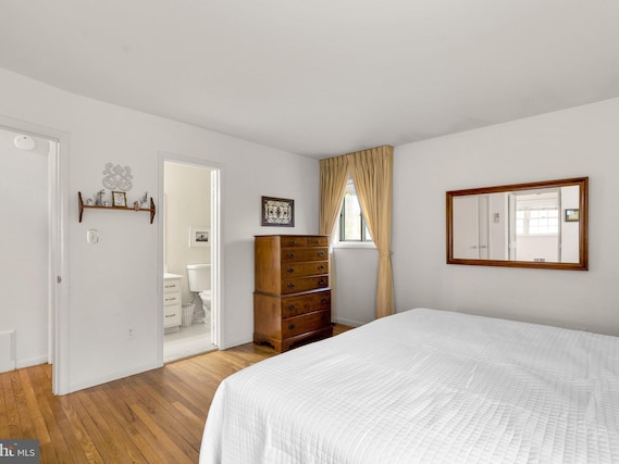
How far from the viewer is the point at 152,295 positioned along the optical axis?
3066mm

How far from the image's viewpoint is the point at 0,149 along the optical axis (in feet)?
9.98

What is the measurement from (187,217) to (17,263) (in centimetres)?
206

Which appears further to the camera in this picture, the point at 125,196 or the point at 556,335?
the point at 125,196

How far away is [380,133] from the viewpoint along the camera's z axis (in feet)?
11.6

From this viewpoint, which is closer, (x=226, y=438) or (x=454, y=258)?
(x=226, y=438)

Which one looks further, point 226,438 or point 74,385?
point 74,385

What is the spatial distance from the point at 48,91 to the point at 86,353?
2.10 meters

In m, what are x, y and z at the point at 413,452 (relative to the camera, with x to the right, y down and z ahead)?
(0.29, 0.62, 0.90)

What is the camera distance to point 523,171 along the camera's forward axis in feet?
10.2

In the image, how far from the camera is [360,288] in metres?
4.38

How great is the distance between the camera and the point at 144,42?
6.32ft

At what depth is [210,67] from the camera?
220cm

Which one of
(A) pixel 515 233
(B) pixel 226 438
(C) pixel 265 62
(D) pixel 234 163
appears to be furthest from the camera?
(D) pixel 234 163

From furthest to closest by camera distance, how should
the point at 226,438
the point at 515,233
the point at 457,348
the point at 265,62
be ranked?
the point at 515,233, the point at 265,62, the point at 457,348, the point at 226,438

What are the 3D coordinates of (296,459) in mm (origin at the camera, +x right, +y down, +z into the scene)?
(-43, 759, 1073)

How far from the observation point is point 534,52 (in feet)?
6.62

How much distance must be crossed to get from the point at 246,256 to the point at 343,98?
2.11 metres

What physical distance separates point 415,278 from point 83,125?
3.64m

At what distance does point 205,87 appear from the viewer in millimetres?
2490

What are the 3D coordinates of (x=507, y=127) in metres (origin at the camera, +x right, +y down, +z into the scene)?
(1.97, -1.04, 3.19)

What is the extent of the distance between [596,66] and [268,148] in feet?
10.3

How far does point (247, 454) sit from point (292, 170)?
3.59 meters
